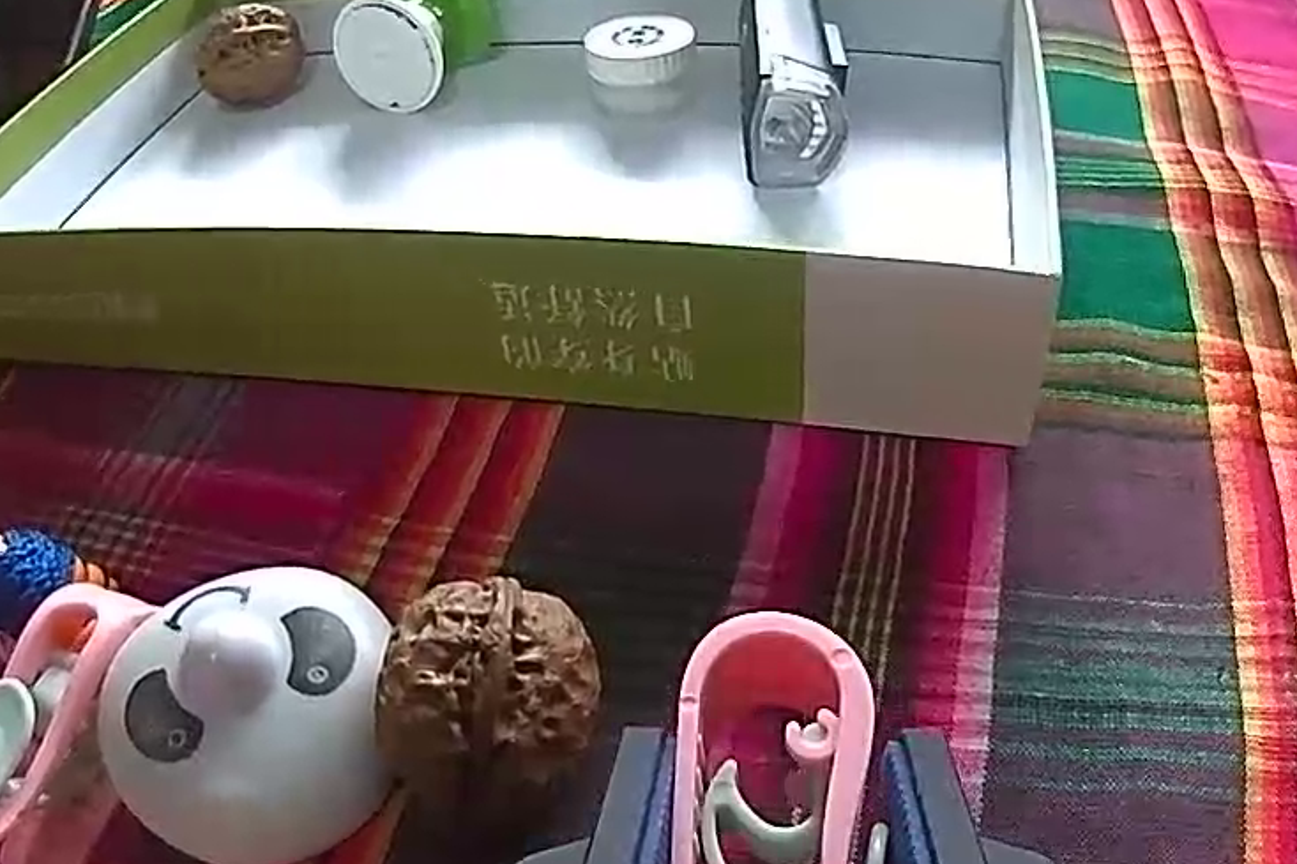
If the walnut seen at (488, 697) and the white panda toy seen at (232, 728) traded places, would the white panda toy seen at (232, 728) then be on the right or left of the walnut seen at (488, 697) in the photo?
right
To make the white round cap seen at (389, 43) as far from the camera as the white panda toy seen at (232, 728), which way would the white round cap seen at (389, 43) need to move, away from the camera or toward the camera?
toward the camera
Would a stick that only spans the distance from the camera to the white round cap seen at (389, 43) be long enough to touch the white panda toy seen at (232, 728) from the camera?
yes
To slide the white panda toy seen at (232, 728) horizontally in the image until it touches the walnut seen at (488, 697), which way does the white panda toy seen at (232, 728) move, left or right?
right
If fog creeps into the image from the bottom edge, which of the white round cap seen at (389, 43) or the walnut seen at (488, 697) is swallowed first?
the walnut
